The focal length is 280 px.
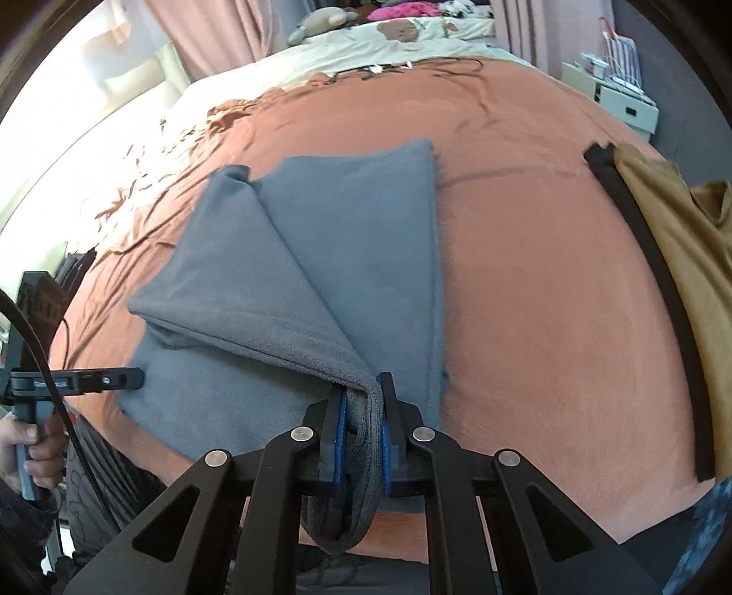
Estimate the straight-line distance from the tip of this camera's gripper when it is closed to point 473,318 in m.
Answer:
0.110

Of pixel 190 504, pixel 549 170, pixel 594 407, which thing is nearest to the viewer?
pixel 190 504

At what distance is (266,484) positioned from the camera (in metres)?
0.061

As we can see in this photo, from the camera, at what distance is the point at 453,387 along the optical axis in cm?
18.3

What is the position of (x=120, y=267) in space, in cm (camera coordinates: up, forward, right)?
(8.2, 40.3, -47.6)

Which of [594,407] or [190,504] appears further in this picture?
[594,407]

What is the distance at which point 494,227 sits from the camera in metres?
0.244

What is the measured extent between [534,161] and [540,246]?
0.137 meters

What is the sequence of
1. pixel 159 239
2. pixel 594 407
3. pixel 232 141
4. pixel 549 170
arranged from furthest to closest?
pixel 232 141 > pixel 159 239 > pixel 549 170 > pixel 594 407

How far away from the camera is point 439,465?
72 millimetres

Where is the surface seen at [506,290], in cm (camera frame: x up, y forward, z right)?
(1.5, 21.1, 10.7)

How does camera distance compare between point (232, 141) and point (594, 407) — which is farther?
point (232, 141)

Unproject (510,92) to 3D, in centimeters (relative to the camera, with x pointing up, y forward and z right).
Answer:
(39.8, 37.8, 25.8)

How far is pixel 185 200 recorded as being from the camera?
44.7 centimetres

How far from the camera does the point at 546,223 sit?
0.777ft

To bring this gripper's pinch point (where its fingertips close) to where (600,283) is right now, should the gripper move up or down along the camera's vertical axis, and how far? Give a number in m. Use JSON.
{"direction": "up", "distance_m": 0.060}

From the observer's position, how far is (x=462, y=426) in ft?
0.556

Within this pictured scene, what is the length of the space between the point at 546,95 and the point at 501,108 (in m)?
0.143

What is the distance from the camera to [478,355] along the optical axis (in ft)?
0.626

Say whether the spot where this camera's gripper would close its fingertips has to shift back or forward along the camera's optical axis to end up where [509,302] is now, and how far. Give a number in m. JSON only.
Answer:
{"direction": "forward", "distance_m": 0.077}

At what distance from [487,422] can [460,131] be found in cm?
36.1

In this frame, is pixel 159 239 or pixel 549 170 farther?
pixel 159 239

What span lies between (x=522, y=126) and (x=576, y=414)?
382 millimetres

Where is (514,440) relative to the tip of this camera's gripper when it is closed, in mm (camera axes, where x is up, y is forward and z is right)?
(-47, 29, 91)

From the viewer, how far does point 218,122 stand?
0.601 m

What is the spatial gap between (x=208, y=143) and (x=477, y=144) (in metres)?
0.673

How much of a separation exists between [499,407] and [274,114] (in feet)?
2.312
